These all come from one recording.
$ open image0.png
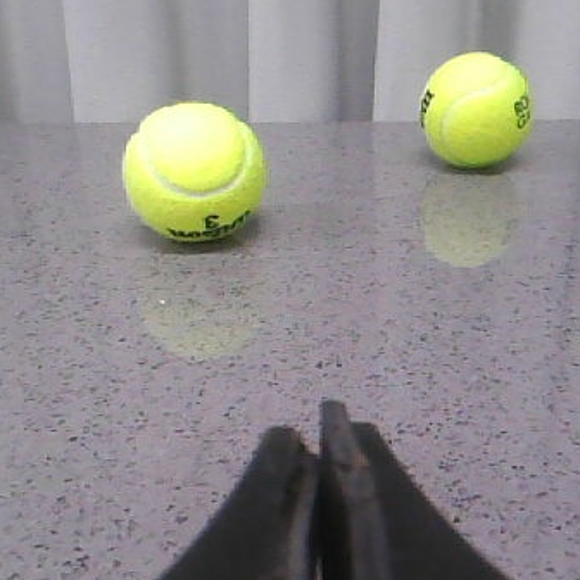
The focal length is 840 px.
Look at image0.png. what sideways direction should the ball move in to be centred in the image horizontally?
right
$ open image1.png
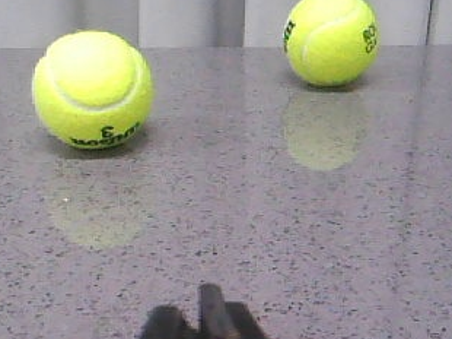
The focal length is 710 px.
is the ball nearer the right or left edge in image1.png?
left
